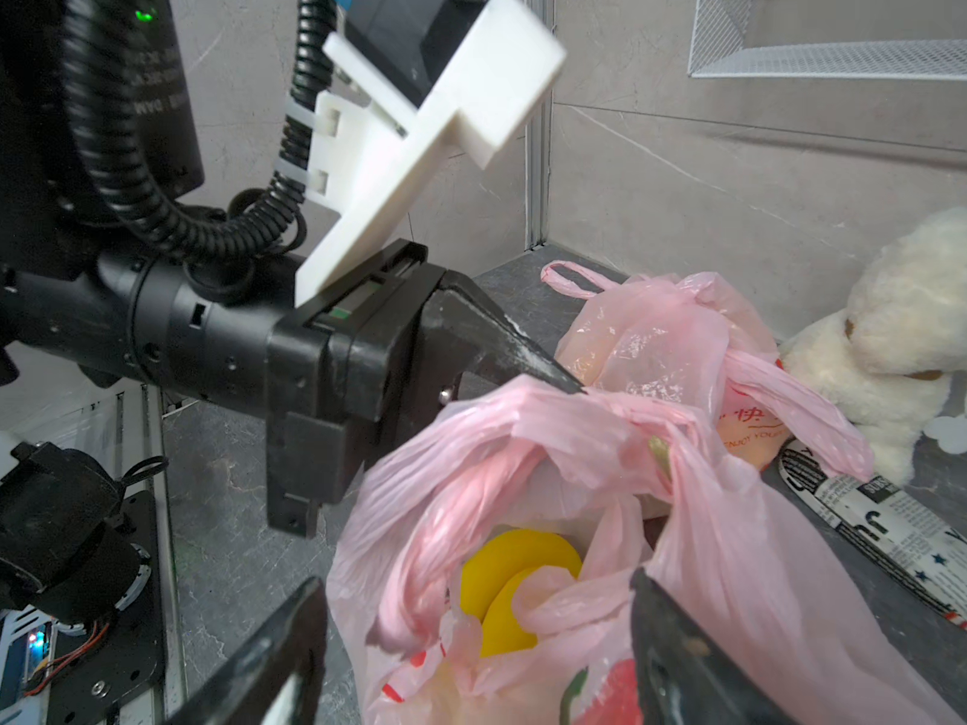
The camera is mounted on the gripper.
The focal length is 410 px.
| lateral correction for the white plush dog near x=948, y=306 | right |
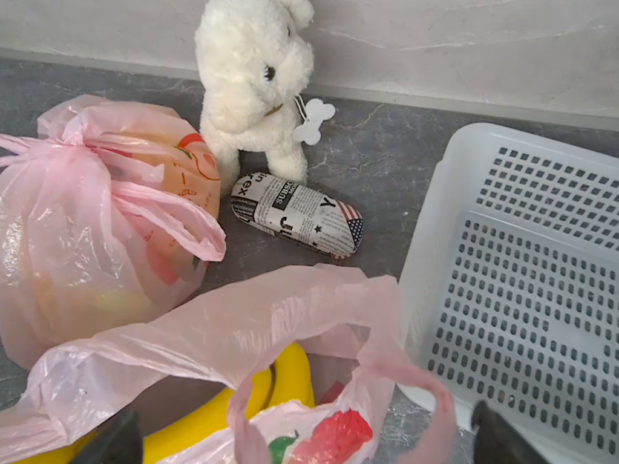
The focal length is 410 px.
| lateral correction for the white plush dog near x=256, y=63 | left |
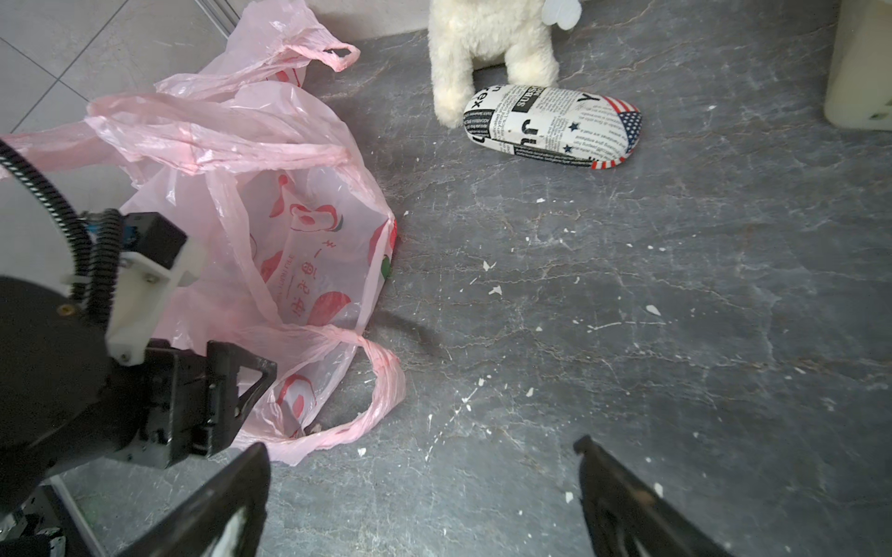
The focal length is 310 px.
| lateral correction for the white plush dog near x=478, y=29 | right |
